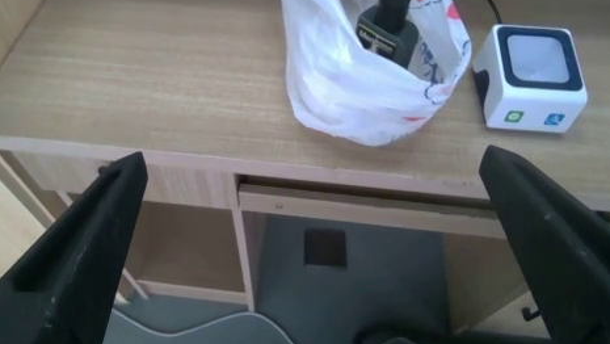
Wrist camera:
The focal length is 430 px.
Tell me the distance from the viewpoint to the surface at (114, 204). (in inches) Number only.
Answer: 4.2
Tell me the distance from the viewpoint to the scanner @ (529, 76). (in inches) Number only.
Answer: 19.8
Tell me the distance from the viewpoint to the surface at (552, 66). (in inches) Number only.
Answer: 20.2
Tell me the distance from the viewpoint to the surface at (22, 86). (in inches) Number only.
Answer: 20.2
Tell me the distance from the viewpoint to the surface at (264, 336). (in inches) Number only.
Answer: 41.4
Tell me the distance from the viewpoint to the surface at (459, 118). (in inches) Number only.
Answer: 21.2
